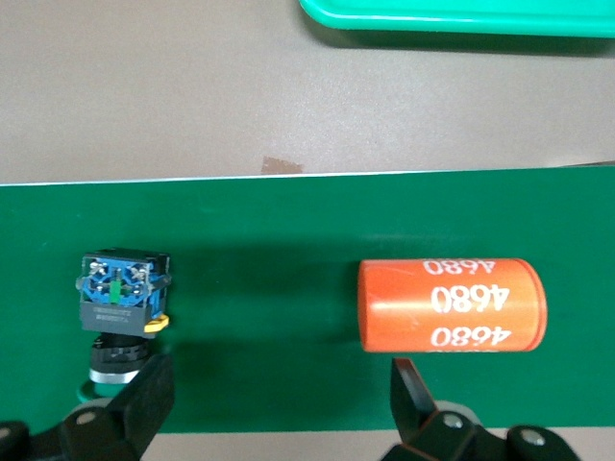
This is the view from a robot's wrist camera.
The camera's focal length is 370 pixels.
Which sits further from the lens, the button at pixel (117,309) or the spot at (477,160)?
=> the spot at (477,160)
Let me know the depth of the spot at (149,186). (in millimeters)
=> about 201 millimeters
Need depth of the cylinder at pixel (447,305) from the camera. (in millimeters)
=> about 164 millimeters
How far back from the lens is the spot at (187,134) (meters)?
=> about 0.266 meters
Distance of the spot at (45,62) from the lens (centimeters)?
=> about 26.2 centimeters
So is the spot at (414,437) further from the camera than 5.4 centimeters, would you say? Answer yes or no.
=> yes
